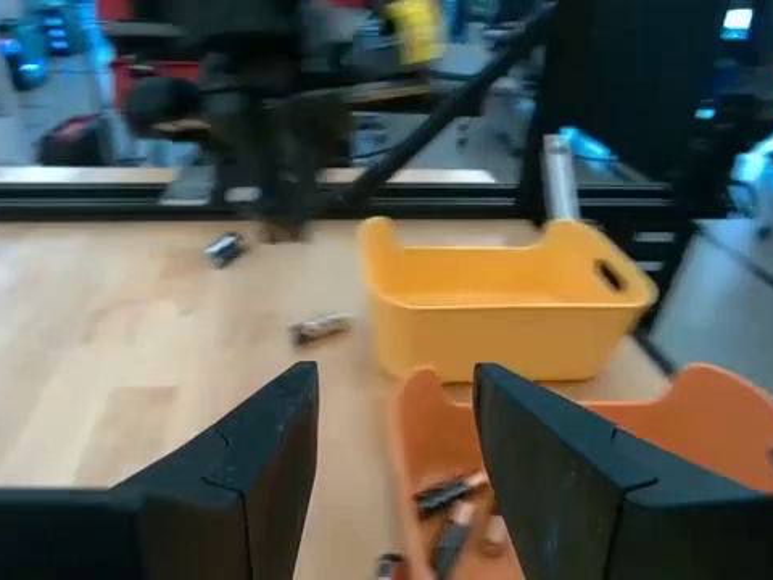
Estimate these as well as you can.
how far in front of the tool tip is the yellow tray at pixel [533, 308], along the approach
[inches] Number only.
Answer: 8.9
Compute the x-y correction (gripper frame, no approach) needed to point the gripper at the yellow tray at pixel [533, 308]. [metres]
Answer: right by 0.106, down by 0.071
